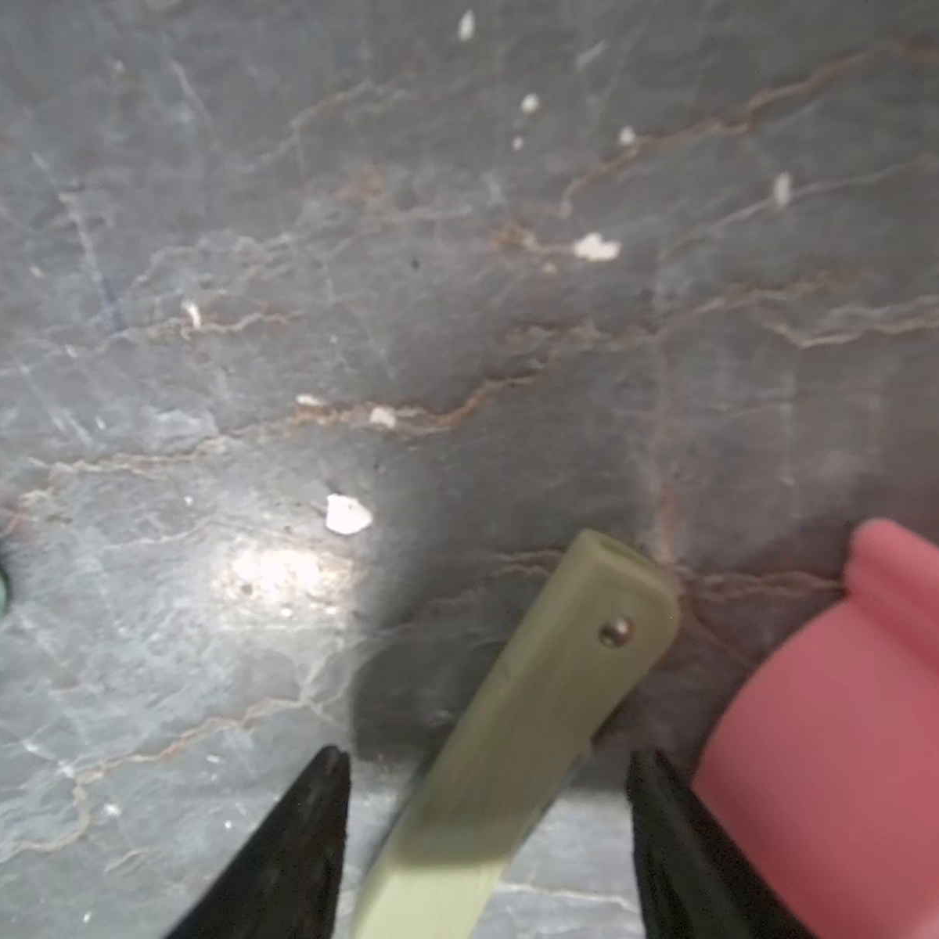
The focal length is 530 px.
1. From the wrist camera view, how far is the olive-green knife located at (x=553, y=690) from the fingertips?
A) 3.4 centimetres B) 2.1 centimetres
B
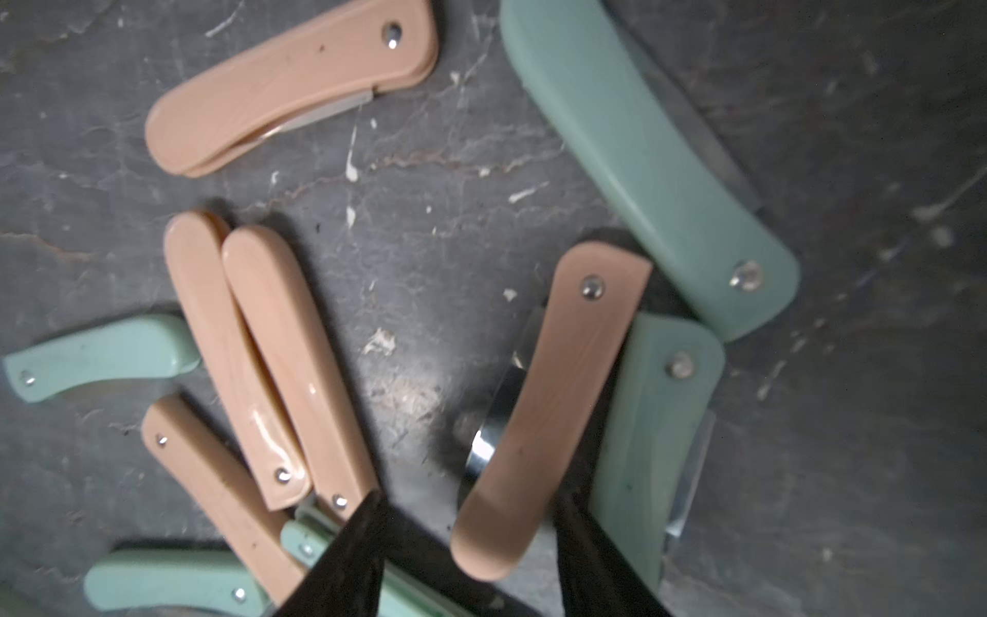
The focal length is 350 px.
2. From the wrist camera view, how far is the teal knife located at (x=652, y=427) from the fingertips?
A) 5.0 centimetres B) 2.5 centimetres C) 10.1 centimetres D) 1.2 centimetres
A
